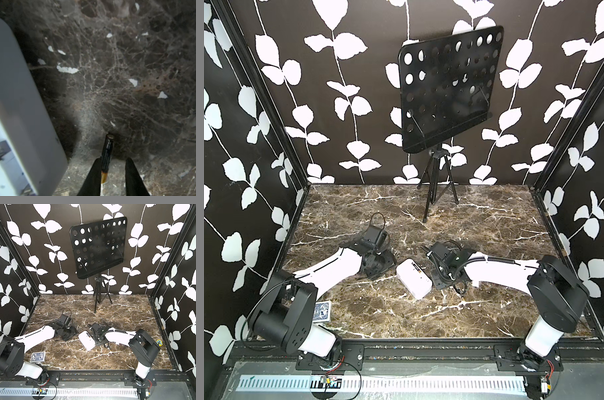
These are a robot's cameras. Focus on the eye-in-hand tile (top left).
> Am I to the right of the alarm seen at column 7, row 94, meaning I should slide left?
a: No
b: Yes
b
